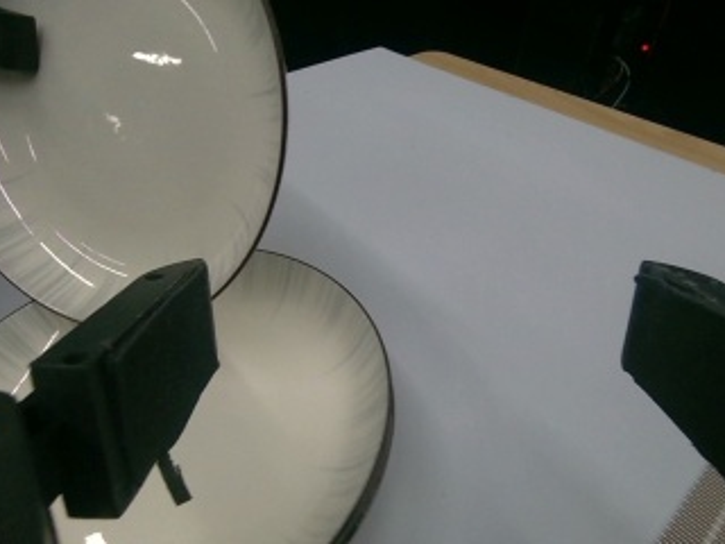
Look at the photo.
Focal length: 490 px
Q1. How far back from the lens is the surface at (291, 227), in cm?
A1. around 33.0 centimetres

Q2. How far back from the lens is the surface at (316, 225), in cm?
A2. around 33.1 centimetres

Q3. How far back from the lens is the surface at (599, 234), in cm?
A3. around 31.8 centimetres

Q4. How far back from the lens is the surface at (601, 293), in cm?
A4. around 27.7 centimetres

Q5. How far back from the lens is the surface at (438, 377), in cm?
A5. around 23.6 centimetres

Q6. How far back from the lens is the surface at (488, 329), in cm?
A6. around 25.9 centimetres

